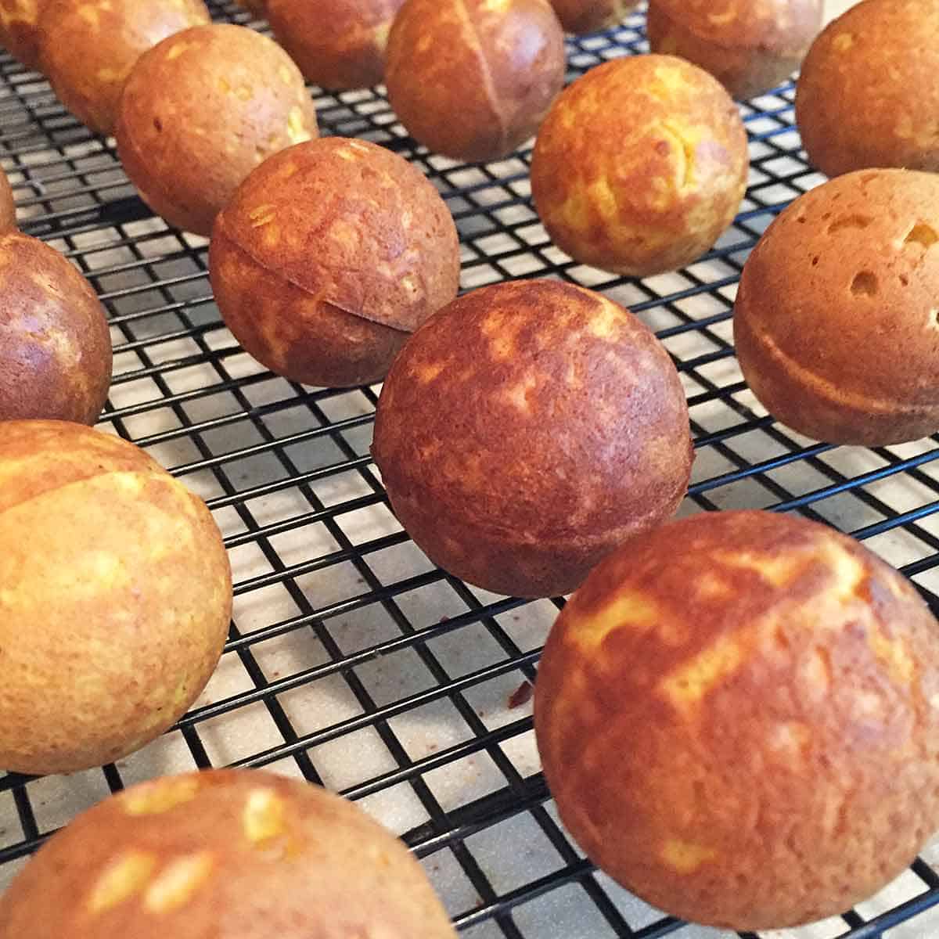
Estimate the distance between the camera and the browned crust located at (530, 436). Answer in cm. 20.7cm
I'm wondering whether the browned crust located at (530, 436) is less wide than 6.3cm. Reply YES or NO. YES
